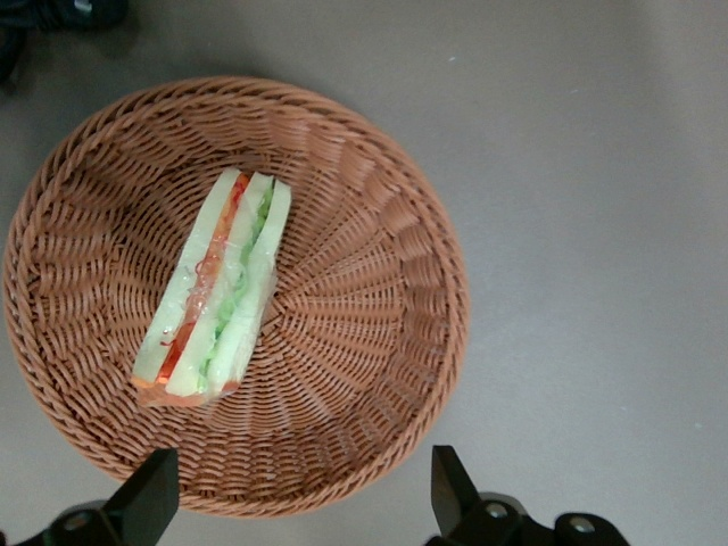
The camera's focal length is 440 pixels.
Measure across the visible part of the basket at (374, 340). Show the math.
Physical size ≈ 29.3 cm
Opposite edges: (21, 202), (452, 388)
Apparent size = √((452 − 21)² + (388 − 202)²) = 469 px
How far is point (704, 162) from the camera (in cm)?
33.3
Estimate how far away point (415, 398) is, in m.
0.317
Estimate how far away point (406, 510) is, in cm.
38.0
